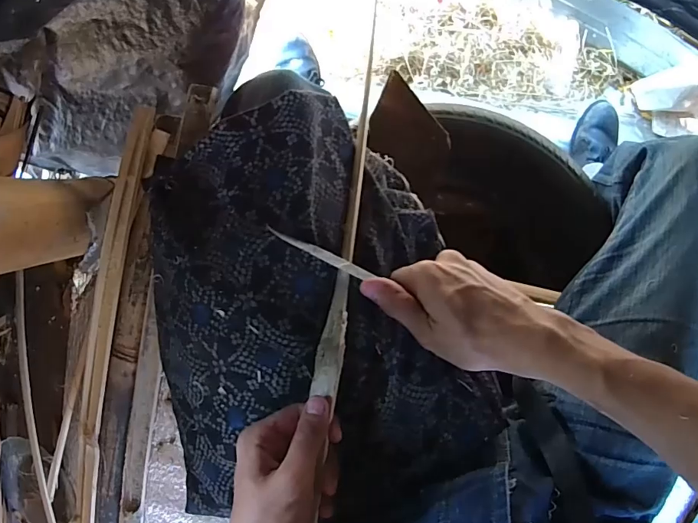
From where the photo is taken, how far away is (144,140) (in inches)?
16.11

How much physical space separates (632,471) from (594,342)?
14.2cm

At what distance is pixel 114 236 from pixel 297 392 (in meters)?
0.251

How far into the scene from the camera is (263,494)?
0.845ft

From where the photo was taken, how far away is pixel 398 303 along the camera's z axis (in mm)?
321

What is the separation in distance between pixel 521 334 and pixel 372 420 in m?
0.117

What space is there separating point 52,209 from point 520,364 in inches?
14.56

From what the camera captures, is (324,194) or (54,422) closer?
(324,194)

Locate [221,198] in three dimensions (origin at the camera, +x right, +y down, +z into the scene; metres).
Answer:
(-0.097, -0.048, 0.347)

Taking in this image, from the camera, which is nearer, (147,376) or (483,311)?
(483,311)

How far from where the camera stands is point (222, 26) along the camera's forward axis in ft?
1.626

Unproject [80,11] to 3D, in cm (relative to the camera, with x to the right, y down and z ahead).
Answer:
(-35.2, -33.5, 48.7)

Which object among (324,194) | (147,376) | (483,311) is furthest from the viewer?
(147,376)

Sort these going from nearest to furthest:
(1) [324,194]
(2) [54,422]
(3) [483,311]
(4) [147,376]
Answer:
(3) [483,311], (1) [324,194], (4) [147,376], (2) [54,422]

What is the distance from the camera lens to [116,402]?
0.458 metres

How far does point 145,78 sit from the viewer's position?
588 mm

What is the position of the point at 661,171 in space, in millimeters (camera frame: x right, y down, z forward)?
(330, -91, 408)

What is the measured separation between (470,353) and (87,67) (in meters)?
0.630

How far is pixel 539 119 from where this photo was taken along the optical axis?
0.952 metres

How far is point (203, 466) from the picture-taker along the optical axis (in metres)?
0.339

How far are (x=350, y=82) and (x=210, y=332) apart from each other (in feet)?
2.399

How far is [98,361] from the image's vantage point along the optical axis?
448mm
